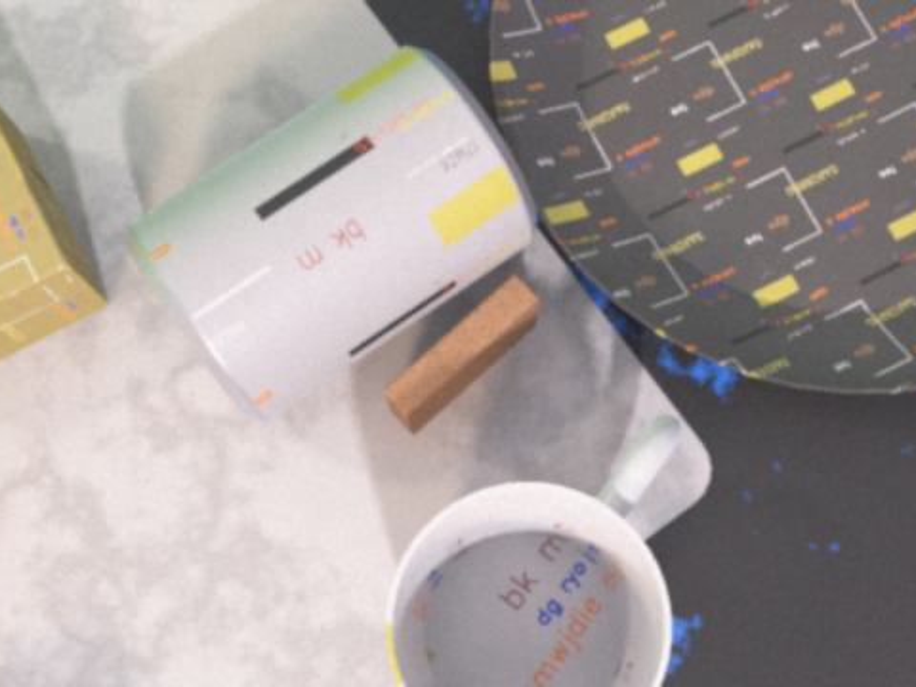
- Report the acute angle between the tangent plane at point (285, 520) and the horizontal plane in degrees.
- 0°
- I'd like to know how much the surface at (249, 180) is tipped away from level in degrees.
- 29°
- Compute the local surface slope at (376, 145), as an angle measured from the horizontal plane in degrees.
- 5°
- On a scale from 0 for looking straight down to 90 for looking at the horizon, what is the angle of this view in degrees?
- 13°
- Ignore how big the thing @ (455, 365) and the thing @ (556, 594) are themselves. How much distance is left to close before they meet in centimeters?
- 4 centimetres
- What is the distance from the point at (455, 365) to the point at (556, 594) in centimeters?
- 8 centimetres
